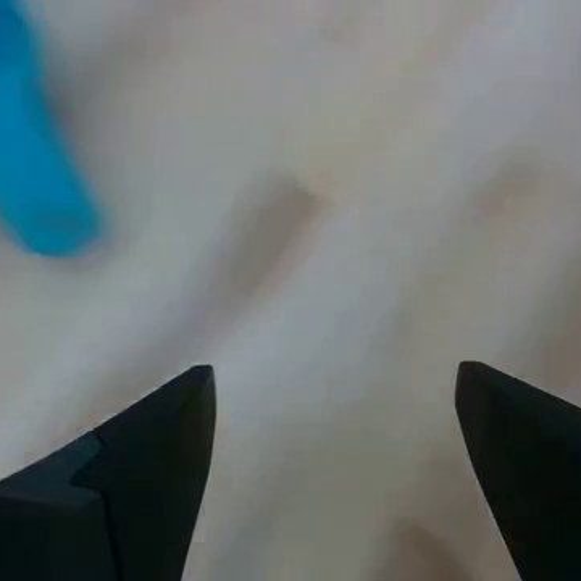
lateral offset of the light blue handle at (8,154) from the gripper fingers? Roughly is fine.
Something like 11 cm left.

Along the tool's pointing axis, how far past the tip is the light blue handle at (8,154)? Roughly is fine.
About 10 cm along the axis.

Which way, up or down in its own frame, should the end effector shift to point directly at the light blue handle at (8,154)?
It's up in the gripper's frame.

